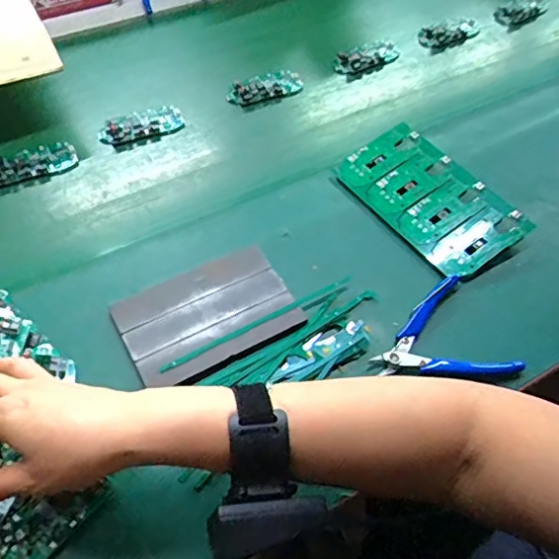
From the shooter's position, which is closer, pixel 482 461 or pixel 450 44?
pixel 482 461

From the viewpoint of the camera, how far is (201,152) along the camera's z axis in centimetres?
63.5

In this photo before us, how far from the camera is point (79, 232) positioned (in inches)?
22.10

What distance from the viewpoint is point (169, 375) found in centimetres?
45.5

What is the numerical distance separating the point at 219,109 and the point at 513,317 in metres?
0.421

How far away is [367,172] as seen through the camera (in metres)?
0.600

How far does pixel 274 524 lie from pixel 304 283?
0.245 meters

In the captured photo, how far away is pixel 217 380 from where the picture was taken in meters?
0.456

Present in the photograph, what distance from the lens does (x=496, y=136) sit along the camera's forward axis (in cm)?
65.4

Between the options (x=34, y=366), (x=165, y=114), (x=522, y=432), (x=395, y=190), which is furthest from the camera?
(x=165, y=114)

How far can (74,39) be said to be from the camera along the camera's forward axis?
78.3cm

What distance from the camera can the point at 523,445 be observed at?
0.304m

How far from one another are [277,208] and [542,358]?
29.0 centimetres

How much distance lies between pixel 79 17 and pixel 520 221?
0.658 metres

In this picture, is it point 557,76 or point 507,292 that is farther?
point 557,76

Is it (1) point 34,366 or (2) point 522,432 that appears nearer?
(2) point 522,432

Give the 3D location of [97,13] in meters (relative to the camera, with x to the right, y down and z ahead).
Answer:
(-0.261, -0.382, 0.795)

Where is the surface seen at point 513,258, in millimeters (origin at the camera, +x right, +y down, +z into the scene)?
(227, -21, 540)

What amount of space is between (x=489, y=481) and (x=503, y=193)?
1.170ft

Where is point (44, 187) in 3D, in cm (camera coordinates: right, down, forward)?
(-25.1, -9.9, 59.3)

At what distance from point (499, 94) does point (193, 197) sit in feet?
1.397

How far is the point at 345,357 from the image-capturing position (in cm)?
47.0

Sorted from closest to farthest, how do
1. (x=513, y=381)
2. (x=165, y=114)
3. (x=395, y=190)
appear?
(x=513, y=381) < (x=395, y=190) < (x=165, y=114)
